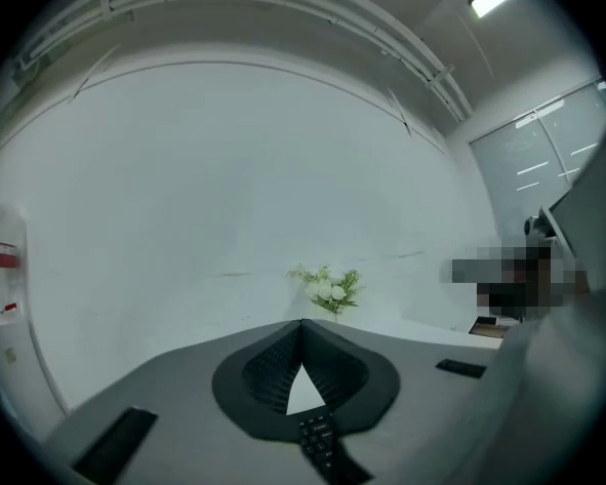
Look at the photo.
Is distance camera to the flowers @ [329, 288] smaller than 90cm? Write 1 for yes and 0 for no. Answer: 1
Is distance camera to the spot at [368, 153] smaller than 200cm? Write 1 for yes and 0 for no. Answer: 1
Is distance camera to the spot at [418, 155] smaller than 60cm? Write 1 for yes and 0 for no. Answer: 0
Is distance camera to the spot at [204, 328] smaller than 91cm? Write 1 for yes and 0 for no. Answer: 1
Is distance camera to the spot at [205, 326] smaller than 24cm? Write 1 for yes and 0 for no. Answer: 0
